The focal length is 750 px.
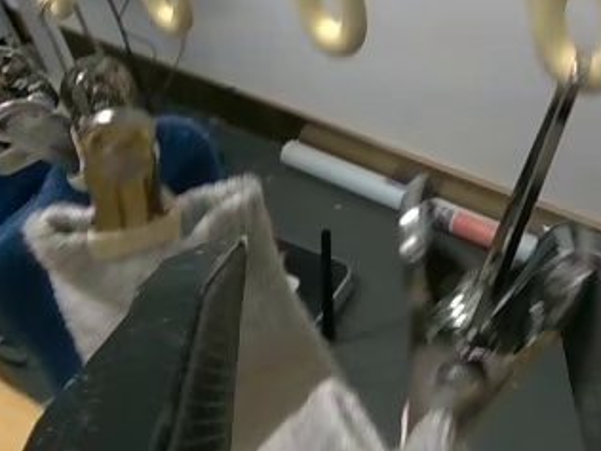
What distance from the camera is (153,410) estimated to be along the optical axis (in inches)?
2.61

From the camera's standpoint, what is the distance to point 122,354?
0.238ft

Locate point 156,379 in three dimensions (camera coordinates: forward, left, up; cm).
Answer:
(6.9, 1.3, -1.4)

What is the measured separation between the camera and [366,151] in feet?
4.215

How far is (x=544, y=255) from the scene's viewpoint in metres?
0.100

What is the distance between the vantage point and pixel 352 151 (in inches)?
51.38

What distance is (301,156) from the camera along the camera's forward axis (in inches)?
51.82

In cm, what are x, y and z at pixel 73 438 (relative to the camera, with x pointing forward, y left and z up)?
(6.4, 1.9, -1.8)

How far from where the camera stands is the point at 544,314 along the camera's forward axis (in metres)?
0.100

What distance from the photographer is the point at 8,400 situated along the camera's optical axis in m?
0.392

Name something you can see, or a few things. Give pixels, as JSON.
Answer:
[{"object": "clip", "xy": [115, 149]}]
